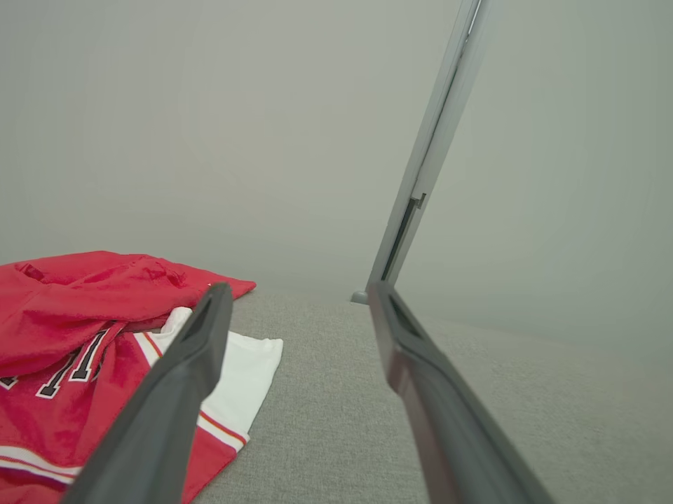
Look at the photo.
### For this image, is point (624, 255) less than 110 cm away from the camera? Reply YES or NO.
YES

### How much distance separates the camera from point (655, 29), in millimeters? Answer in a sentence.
The estimated depth of point (655, 29) from the camera is 644 mm.

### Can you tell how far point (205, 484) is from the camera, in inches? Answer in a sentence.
Looking through the camera, point (205, 484) is about 8.1 in away.

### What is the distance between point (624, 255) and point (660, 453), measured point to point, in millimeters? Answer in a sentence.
The vector from point (624, 255) to point (660, 453) has a length of 588 mm.

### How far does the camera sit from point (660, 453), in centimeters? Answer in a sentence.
The distance from the camera to point (660, 453) is 35.9 cm.

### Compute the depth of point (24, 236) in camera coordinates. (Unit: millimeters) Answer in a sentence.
Seen from the camera, point (24, 236) lies at a depth of 726 mm.

